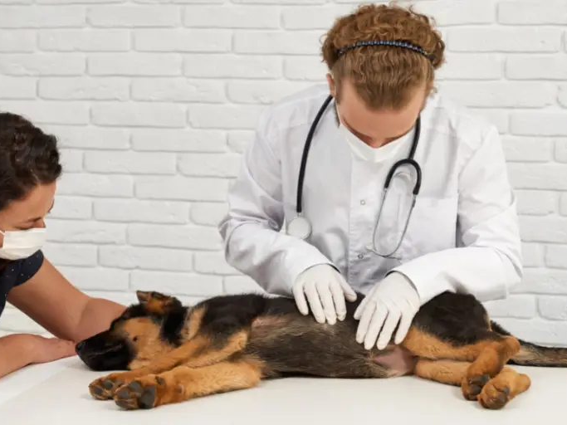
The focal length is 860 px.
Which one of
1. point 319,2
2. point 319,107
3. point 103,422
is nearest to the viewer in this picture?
point 103,422

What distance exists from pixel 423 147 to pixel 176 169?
1479 millimetres

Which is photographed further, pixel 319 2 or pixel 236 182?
pixel 319 2

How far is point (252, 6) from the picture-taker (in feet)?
10.4

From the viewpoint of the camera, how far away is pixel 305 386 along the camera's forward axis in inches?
68.3

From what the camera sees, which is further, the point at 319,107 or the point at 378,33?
the point at 319,107

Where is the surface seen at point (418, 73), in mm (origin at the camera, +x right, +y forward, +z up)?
(260, 1670, 267)

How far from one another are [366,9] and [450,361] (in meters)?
0.73

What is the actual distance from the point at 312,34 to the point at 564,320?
137 cm

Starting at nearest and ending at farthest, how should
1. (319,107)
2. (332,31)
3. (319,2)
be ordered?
(332,31) → (319,107) → (319,2)

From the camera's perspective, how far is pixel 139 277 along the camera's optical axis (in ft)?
11.0

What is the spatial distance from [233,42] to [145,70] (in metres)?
0.36

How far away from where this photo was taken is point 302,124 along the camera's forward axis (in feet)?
6.88

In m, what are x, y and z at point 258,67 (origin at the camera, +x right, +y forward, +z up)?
(-0.09, 3.20, 0.54)

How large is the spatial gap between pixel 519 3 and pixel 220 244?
138cm

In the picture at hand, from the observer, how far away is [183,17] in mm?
3228

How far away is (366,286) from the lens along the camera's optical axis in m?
2.06

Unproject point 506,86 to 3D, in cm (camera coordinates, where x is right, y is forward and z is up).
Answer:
(78, 307, 44)

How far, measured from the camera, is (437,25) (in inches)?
122

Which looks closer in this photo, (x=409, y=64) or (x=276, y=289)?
(x=409, y=64)

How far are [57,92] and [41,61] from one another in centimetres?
14

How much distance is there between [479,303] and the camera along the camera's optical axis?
6.02 feet

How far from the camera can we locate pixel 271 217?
86.3 inches
